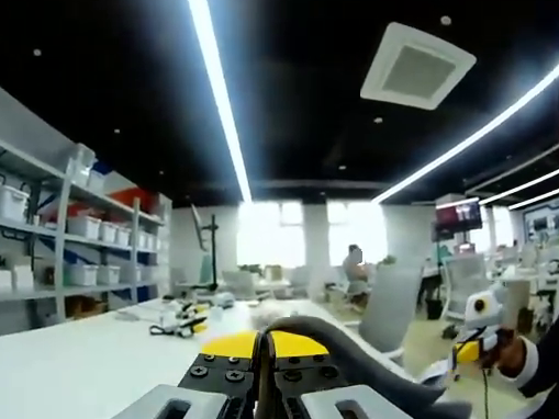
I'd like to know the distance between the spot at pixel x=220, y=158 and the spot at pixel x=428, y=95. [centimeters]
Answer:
Estimated: 316.2 cm.
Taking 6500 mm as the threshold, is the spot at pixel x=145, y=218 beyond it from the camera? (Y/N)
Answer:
N
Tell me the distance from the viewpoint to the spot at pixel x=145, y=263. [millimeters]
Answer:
3776 mm.
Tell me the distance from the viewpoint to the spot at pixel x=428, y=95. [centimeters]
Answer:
Somewhere near 178.1 cm.
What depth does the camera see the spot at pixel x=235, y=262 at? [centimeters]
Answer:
548.7 cm or so.
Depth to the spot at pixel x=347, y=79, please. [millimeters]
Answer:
2067 mm, roughly.
